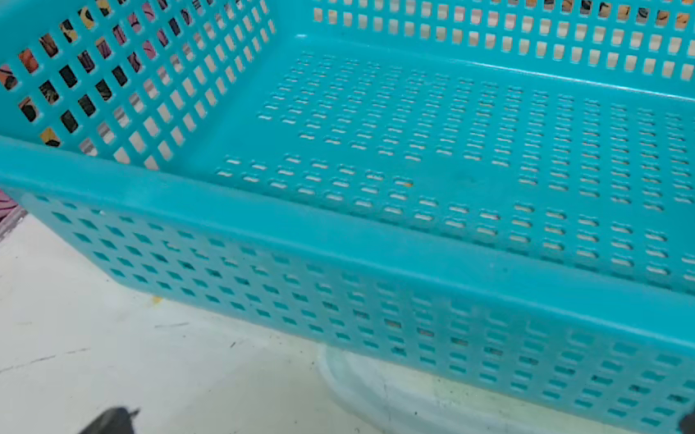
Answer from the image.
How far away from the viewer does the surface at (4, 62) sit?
about 210 mm
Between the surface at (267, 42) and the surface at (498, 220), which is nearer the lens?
the surface at (498, 220)
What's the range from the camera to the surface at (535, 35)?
about 313 mm
